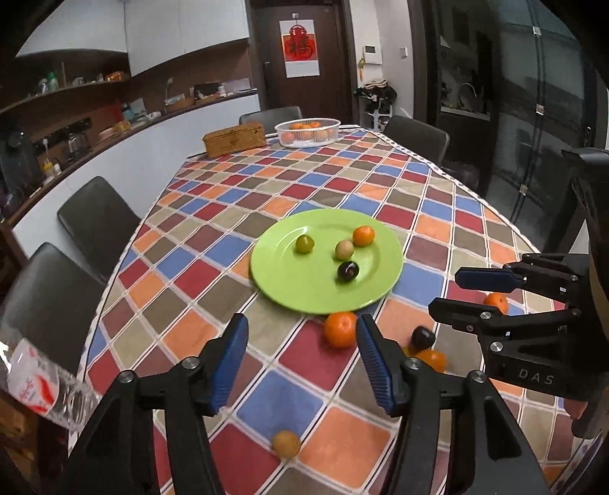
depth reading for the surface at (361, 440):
16.8cm
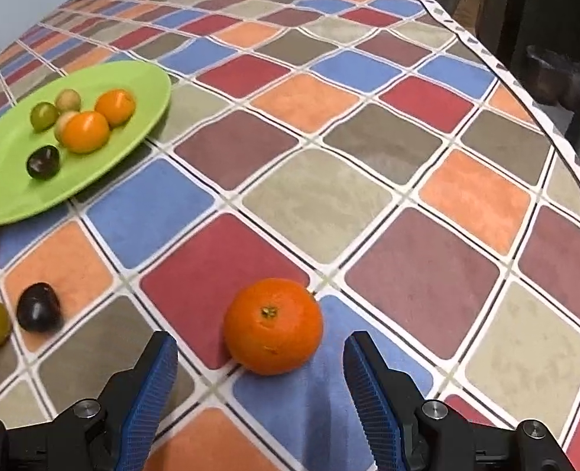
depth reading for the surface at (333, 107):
27.5cm
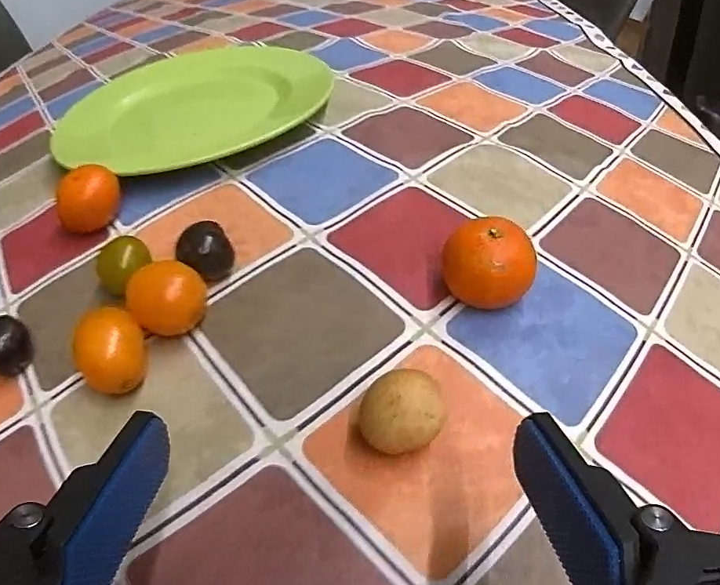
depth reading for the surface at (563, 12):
59.7cm
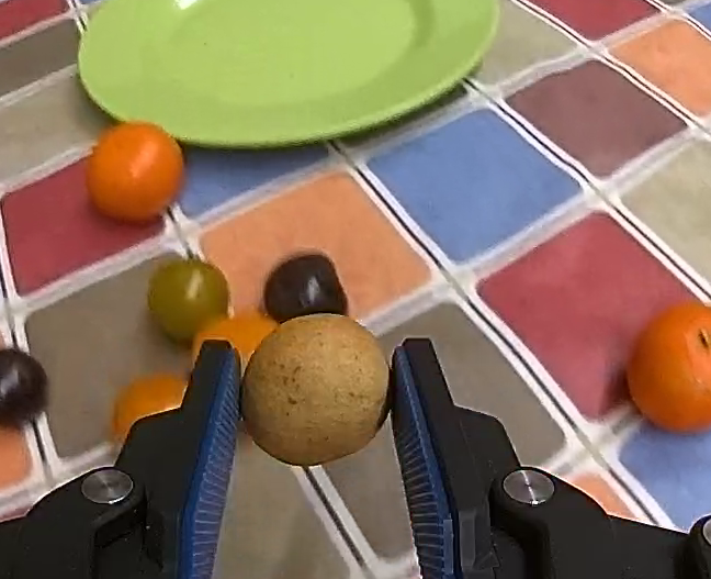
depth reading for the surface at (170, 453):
8.6cm
